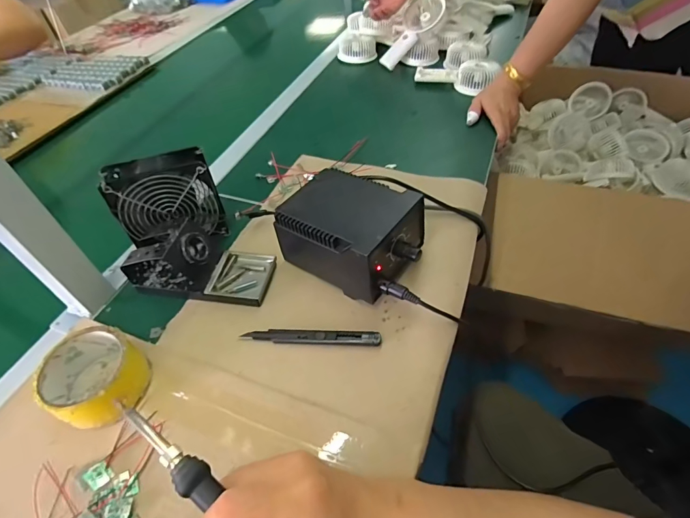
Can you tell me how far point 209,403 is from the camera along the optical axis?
39.2 centimetres

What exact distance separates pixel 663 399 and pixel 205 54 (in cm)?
157.4

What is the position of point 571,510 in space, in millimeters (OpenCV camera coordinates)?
(173, 192, 303)

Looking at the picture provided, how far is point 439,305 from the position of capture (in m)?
0.45

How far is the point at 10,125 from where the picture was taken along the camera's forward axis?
82.8 cm

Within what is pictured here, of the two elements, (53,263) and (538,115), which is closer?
(53,263)

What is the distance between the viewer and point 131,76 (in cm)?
95.9

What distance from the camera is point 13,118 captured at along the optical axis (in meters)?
0.86

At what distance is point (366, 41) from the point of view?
905 millimetres

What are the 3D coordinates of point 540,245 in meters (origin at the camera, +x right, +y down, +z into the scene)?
(0.347, -0.025, 0.703)

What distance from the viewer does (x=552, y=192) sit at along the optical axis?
0.71 metres

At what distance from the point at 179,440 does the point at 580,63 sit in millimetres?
1471

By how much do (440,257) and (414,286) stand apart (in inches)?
2.02

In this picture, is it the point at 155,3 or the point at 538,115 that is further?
the point at 155,3

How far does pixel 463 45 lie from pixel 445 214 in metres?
0.54

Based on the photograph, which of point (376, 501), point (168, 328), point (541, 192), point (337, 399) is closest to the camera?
point (376, 501)

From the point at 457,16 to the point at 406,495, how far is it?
1.03 metres

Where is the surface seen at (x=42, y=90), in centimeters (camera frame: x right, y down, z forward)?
(-71.7, -39.8, 93.9)

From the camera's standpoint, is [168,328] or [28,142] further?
[28,142]

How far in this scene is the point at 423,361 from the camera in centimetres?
40.8

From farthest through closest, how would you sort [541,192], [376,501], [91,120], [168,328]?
[91,120], [541,192], [168,328], [376,501]

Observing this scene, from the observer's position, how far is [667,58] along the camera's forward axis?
3.478 feet

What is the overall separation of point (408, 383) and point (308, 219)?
203 mm
